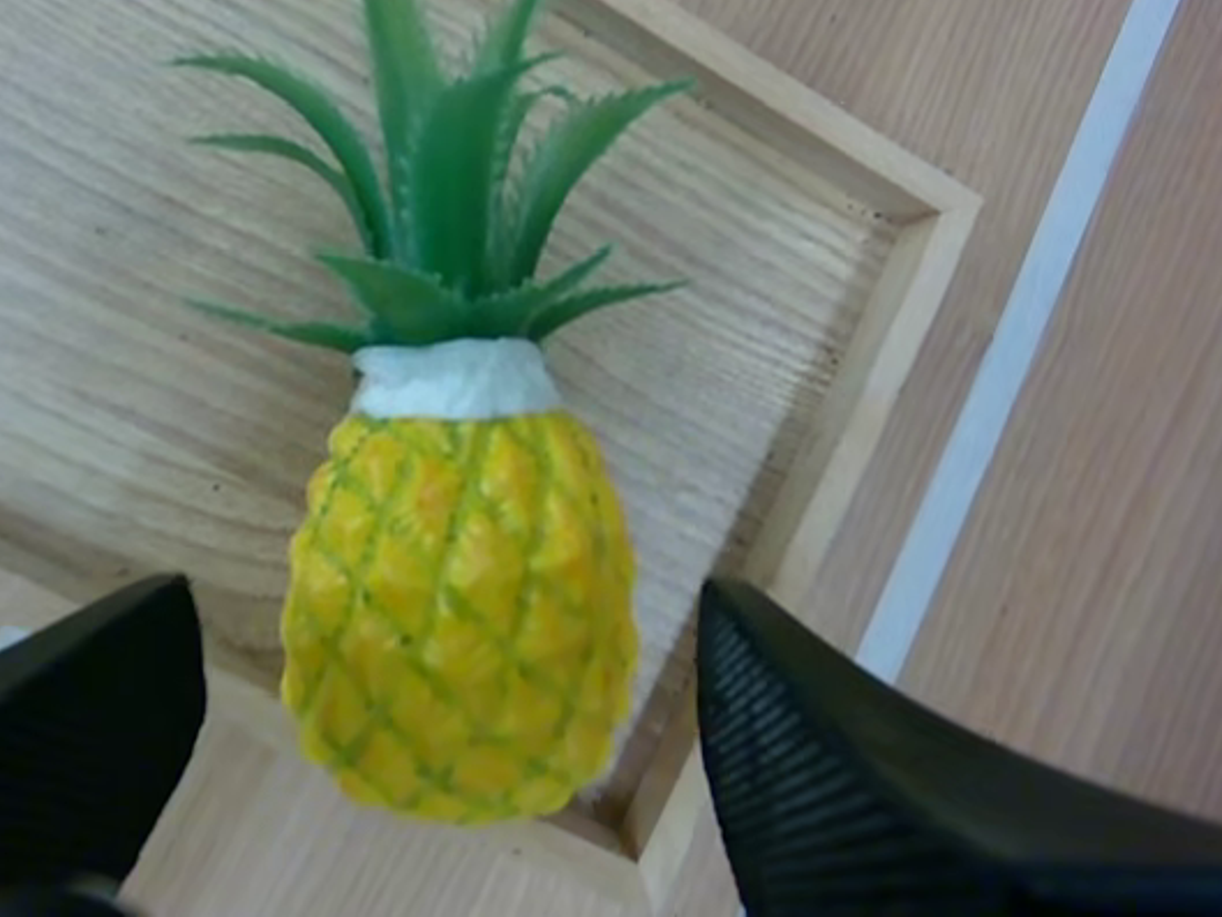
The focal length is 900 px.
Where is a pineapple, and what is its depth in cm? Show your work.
Location: (463, 548)
Opposite edges: (420, 816), (430, 33)
Size in pixels = sqrt((430 - 420)^2 + (816 - 33)^2) = 783 px
Physical size: about 11.5 cm
Depth = focal length * physical size / size in pixels = 900 * 11.5 / 783 = 13.2 cm
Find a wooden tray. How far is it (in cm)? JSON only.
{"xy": [892, 386], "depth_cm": 18.1}
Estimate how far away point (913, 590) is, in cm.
20.6
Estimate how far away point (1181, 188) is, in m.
0.224
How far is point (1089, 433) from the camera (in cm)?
21.6
